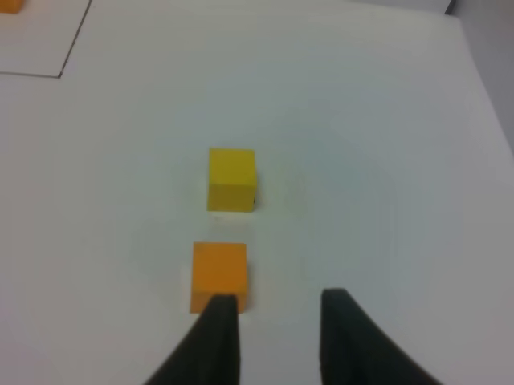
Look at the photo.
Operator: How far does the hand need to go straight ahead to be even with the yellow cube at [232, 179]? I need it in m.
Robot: Approximately 0.279 metres.
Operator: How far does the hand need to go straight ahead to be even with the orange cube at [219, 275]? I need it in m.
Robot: Approximately 0.204 metres.
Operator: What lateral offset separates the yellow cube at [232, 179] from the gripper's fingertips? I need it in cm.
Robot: Just about 1.6 centimetres to the left.
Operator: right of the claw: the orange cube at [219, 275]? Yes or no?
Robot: no
